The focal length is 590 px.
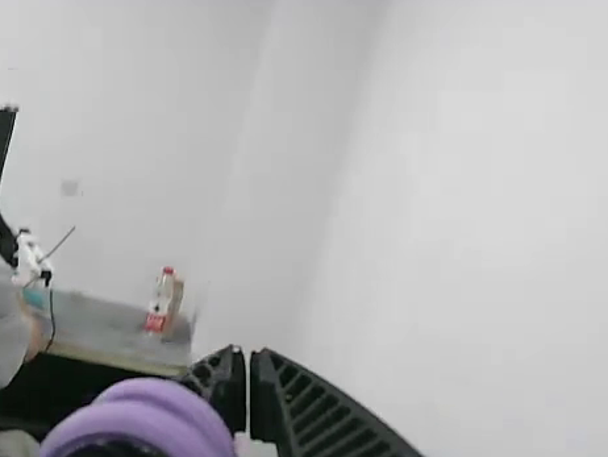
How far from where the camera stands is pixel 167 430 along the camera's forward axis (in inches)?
3.85

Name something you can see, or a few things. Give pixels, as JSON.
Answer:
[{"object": "purple strap", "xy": [171, 420]}]

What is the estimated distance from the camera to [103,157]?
5.816 ft

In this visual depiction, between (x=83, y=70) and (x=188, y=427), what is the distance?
1822 mm

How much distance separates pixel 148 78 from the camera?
5.766 ft

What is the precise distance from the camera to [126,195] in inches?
70.46

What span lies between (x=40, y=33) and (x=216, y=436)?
187.5cm

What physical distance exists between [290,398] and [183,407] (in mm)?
20

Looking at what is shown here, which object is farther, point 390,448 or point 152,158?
point 152,158

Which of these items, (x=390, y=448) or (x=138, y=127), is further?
(x=138, y=127)

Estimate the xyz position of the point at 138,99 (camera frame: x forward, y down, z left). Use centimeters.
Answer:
(176.1, -37.7, 48.4)

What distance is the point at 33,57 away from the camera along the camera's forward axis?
5.675 ft

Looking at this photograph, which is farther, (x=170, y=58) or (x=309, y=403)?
(x=170, y=58)

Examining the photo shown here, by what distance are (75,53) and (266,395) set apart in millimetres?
1825

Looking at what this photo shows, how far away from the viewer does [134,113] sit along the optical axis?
5.792 ft

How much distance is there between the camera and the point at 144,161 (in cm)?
178.2

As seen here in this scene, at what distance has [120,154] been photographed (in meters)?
1.775

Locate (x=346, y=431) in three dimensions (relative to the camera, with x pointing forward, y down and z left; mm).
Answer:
(103, 36, -8)
